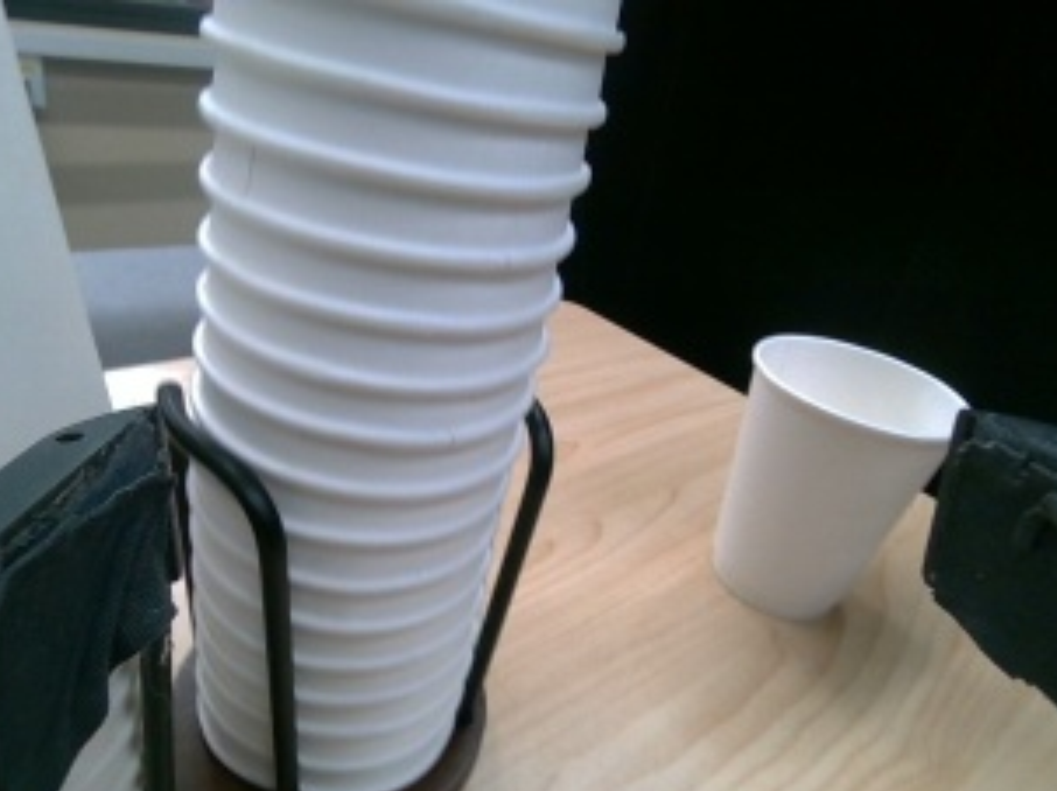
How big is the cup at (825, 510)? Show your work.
Physical span: about 12.9 cm
Opposite edges: (799, 618), (867, 346)
Span in pixels = sqrt((867 - 799)^2 + (618 - 346)^2) = 280 px
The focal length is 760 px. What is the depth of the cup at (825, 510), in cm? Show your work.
Depth = focal length * physical span / span in pixels = 760 * 12.9 / 280 = 35.0 cm
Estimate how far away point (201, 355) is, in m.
0.178
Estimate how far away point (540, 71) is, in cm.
13.9
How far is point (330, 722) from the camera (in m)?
0.209
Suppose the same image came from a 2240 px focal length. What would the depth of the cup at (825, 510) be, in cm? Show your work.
Depth = focal length * physical span / span in pixels = 2240 * 12.9 / 280 = 103.2 cm
